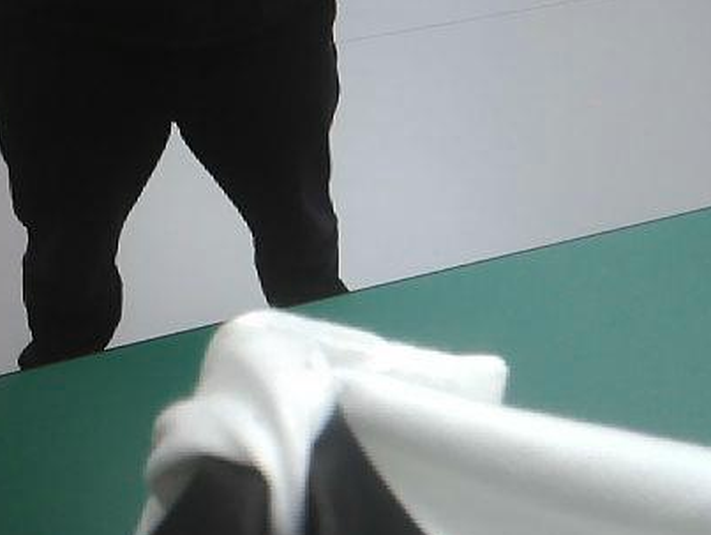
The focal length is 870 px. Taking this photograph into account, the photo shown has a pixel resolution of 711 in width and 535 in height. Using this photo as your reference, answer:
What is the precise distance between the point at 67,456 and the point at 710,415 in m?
0.463

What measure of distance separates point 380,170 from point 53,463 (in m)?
1.466

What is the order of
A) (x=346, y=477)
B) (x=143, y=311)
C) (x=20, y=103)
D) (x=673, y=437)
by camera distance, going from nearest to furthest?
(x=346, y=477)
(x=673, y=437)
(x=20, y=103)
(x=143, y=311)

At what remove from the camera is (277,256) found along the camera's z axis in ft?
4.049

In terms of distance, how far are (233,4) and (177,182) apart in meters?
1.230

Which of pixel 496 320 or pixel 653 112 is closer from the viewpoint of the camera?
pixel 496 320

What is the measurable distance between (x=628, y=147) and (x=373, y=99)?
0.615m

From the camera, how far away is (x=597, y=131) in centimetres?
213.4

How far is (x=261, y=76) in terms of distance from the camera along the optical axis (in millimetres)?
977

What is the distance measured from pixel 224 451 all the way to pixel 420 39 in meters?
2.417

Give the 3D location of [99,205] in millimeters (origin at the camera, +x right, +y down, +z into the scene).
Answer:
(-335, -81, 1119)

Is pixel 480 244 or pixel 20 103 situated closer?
pixel 20 103

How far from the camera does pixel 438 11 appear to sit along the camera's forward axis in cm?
253.8

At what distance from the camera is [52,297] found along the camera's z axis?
4.155 feet

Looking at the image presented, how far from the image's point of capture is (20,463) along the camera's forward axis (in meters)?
0.605

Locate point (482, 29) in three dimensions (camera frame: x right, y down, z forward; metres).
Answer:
(0.354, -0.670, 2.468)

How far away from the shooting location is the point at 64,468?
1.980ft

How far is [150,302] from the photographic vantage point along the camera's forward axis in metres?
1.809

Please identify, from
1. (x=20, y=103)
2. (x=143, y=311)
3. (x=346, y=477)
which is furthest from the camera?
(x=143, y=311)

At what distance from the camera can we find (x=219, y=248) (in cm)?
192.9

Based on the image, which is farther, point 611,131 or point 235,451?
point 611,131

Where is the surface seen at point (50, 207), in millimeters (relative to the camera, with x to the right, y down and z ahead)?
(-395, -78, 1102)

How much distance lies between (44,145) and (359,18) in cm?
162.7
